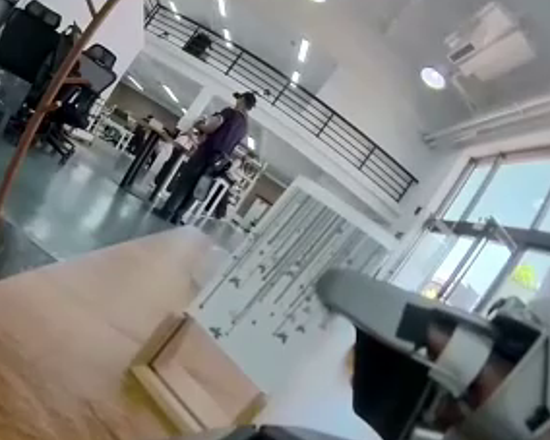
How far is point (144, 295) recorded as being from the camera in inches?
12.56

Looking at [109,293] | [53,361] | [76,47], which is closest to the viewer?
[53,361]

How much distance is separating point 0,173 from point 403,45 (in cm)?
613.9

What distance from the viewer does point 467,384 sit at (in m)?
0.12

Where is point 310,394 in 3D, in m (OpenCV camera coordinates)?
(0.055, 0.246, 0.369)

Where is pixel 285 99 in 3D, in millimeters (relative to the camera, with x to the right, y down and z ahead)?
(222, -2333, 5668)

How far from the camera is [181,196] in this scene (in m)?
2.65

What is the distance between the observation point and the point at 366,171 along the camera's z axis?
580.2 centimetres

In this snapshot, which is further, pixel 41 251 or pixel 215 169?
pixel 215 169

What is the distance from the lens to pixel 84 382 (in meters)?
0.15

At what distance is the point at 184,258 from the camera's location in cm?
56.3

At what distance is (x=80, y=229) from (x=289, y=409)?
1572 millimetres

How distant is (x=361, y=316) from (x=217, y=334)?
102 millimetres

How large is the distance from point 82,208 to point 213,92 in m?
4.26

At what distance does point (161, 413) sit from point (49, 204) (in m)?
1.75

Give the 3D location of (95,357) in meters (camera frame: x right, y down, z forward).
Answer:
(-0.134, 0.099, 0.178)

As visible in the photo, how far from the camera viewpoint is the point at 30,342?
0.483 feet

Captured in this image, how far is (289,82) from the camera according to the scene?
5.61 metres

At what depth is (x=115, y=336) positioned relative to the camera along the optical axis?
21.7cm

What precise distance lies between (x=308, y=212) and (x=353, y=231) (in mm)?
35

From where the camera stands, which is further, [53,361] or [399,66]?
[399,66]

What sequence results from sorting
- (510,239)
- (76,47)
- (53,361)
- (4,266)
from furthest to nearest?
(510,239) > (4,266) > (76,47) > (53,361)
